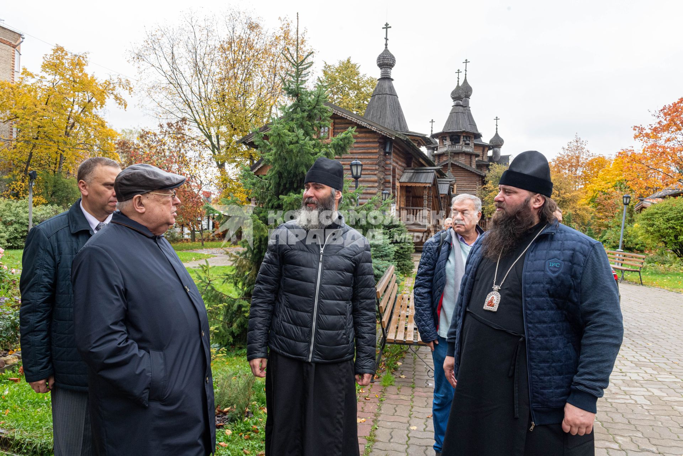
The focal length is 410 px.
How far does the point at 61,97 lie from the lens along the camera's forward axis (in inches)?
979

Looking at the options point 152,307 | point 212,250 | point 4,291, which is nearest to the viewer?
point 152,307

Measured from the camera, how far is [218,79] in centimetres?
2466

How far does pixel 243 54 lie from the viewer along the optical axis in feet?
81.0

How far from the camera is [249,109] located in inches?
949

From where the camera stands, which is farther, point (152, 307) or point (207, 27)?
point (207, 27)

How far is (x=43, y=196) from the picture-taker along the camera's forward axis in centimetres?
2500

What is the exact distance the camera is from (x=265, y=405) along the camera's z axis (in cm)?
407

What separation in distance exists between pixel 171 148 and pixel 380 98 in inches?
573

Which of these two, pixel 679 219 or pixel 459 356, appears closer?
pixel 459 356

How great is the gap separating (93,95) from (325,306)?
95.5 feet

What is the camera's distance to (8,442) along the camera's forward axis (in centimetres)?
319

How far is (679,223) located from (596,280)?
21657 mm

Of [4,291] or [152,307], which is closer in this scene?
[152,307]

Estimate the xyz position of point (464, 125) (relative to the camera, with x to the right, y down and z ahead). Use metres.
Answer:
(15.28, -12.76, 50.44)

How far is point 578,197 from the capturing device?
3588cm

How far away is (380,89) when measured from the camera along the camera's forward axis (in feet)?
88.5

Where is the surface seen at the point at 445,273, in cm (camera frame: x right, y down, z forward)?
(89, 39, 348)

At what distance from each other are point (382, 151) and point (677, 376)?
13.9 metres

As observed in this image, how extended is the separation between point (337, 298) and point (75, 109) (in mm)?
30025

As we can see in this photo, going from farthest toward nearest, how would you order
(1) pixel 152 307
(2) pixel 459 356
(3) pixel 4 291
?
(3) pixel 4 291 → (2) pixel 459 356 → (1) pixel 152 307

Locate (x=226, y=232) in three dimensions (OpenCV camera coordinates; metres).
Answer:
(-1.62, 0.06, 5.70)

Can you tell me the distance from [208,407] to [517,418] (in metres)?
1.63
